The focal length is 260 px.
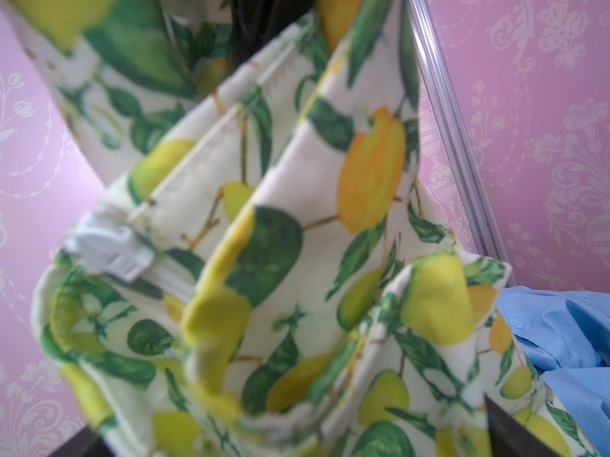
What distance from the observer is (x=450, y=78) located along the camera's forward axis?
0.552 meters

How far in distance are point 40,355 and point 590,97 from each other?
871 mm

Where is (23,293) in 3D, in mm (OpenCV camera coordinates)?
(-399, 86, 358)

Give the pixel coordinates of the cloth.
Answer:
(314, 237)

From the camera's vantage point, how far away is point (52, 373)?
36.5 cm

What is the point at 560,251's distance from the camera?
1.596ft

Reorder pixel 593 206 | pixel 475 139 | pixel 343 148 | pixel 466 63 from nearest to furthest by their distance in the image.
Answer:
pixel 343 148 < pixel 593 206 < pixel 466 63 < pixel 475 139

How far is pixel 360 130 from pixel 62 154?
503 millimetres

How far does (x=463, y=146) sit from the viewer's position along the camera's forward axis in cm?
56.4

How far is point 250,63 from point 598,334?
43.5 centimetres

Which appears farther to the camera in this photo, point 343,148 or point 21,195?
point 21,195

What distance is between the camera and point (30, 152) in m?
0.365

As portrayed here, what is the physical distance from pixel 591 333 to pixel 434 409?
0.373m

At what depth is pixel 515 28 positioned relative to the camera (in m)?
0.429

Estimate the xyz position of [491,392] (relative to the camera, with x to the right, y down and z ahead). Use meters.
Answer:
(0.069, 0.057, 0.097)

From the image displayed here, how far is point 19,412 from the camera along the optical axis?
1.157 ft

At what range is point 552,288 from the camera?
523 mm

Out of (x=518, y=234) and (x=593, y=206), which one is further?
(x=518, y=234)
